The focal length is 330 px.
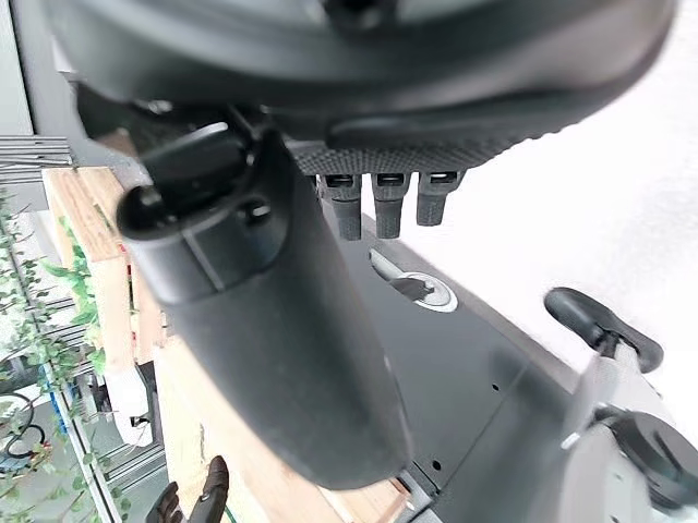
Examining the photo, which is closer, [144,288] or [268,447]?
[268,447]

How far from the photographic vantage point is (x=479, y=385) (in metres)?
0.503

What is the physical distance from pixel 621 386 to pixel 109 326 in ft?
3.010

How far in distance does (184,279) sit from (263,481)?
15.17 inches

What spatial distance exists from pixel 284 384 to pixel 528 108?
0.064 metres

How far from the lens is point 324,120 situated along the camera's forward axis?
55 millimetres

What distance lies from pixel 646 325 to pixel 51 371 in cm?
172.1

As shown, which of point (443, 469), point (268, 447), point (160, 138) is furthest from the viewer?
point (443, 469)

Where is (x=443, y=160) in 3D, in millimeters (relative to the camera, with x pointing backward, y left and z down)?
(-93, -27, -30)

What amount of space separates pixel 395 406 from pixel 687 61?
0.603m

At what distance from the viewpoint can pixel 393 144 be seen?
62 millimetres

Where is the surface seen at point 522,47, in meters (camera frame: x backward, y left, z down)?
(-0.042, -0.022, -0.028)

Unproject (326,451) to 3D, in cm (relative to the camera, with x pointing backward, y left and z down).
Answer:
(-7.4, 0.5, 4.2)

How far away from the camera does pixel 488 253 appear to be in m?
0.632

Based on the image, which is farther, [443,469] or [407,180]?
[443,469]

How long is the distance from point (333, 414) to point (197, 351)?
0.031 metres

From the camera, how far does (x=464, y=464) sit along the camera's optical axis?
1.298ft

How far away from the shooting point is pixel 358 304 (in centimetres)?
7.5

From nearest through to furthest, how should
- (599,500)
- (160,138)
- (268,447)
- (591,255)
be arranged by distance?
1. (160,138)
2. (268,447)
3. (599,500)
4. (591,255)

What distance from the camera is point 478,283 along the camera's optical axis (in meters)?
0.661

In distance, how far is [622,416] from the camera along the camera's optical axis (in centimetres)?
29.2

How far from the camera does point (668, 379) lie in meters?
0.510

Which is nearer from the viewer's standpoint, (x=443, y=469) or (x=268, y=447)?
(x=268, y=447)
